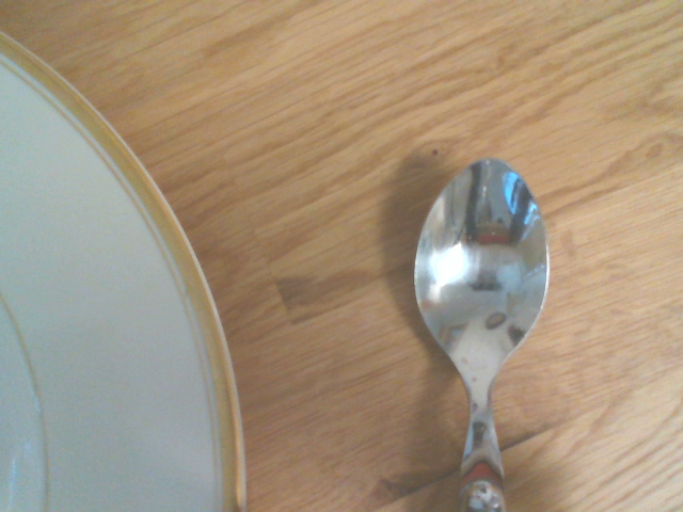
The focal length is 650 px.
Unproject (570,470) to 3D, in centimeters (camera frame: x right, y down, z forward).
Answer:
(5.7, 5.5, 16.3)

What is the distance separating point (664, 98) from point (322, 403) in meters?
0.129

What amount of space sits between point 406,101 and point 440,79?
0.039 feet

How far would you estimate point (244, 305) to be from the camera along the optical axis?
0.167 metres

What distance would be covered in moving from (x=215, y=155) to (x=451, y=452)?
0.099m

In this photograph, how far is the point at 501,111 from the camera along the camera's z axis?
7.14 inches

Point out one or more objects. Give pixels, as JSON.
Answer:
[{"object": "shiny spoon bowl", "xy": [482, 257]}]

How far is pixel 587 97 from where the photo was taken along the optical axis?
0.184m

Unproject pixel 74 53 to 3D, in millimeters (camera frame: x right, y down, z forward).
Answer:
(-73, -53, 176)

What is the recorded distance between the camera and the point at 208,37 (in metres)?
0.180

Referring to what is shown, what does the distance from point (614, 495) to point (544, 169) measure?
86 millimetres

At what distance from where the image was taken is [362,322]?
0.168 metres

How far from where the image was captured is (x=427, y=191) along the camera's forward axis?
176mm

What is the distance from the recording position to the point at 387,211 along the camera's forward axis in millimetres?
174

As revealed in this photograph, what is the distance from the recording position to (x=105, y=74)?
176 millimetres
